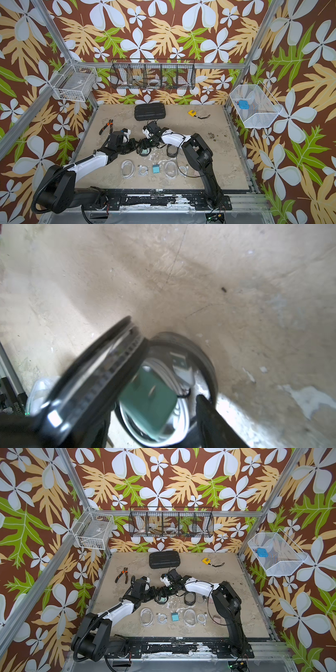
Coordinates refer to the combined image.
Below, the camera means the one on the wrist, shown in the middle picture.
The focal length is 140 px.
What's the distance from my viewpoint to the aluminium rail seen at (1, 354)? Answer: ~13.4 inches
Is the aluminium rail seen at (1, 354) positioned to the left or right of the gripper in this frame? Answer: left
